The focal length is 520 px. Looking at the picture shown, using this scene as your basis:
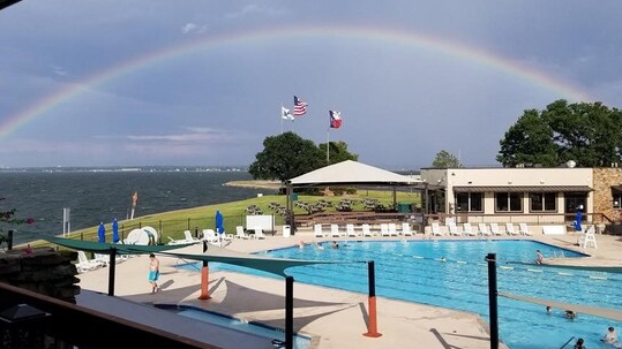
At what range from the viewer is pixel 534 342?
474 inches

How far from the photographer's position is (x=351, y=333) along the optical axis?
11.0 meters

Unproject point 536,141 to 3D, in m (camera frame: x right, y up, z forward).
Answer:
(27.94, 4.16, 64.20)

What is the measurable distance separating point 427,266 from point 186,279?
975 centimetres

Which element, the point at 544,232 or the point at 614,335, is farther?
the point at 544,232

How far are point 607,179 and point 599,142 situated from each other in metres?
33.5

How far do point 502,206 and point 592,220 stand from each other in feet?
18.2

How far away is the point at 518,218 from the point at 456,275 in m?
15.0

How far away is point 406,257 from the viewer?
22.6 m

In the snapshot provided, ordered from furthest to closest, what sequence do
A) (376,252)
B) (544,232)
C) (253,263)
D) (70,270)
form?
(544,232) → (376,252) → (253,263) → (70,270)

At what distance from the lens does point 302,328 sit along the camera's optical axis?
11.3 metres

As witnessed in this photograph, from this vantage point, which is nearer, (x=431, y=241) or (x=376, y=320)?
(x=376, y=320)

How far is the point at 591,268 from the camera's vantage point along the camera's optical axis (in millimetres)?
8340

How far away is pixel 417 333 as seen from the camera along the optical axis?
1099cm

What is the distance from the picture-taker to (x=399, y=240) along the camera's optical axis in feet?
86.6

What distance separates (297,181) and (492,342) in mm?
20720

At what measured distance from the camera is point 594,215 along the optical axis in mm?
32839

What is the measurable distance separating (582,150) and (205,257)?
62.4 metres

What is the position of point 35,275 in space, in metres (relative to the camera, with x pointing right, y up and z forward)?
(-3.02, -1.11, 5.68)

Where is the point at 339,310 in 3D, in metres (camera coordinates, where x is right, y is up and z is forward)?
(0.72, -3.41, 12.97)

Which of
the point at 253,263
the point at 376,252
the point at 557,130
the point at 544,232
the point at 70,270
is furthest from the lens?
the point at 557,130

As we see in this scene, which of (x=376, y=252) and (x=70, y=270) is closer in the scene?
(x=70, y=270)

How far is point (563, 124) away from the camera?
63.7 m
